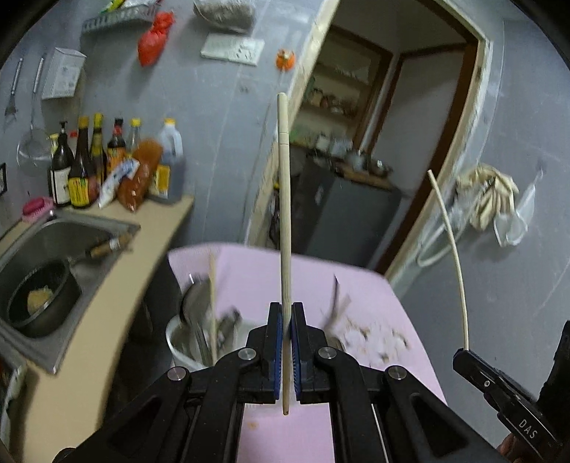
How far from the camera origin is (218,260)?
1.421ft

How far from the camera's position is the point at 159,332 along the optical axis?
897 mm

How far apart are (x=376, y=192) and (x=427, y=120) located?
2.032 ft

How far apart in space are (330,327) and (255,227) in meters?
0.488

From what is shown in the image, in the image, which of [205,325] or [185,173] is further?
[185,173]

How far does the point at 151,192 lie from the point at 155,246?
0.232 metres

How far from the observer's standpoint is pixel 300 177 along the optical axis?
5.213 feet

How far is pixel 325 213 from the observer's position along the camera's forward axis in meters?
1.198

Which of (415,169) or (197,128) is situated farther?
(415,169)

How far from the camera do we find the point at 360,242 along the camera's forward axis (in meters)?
1.349

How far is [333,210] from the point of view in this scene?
3.921 feet

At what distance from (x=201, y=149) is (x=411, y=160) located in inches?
47.97

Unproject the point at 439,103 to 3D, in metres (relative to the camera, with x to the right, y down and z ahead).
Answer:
(0.921, -0.803, 0.971)

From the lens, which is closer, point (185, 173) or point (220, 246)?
point (220, 246)

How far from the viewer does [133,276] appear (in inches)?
13.87

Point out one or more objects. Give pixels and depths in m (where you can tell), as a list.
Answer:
- doorway (381, 124): 1.624 m
- black pot (38, 301)
- spoon (193, 301): 0.182 m
- steel sink (49, 235)
- white cup (178, 351): 0.181 m
- pink table (366, 286): 0.554 m

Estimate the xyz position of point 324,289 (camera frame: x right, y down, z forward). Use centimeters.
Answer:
(9.0, 13.2, 49.9)

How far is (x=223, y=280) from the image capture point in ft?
1.334
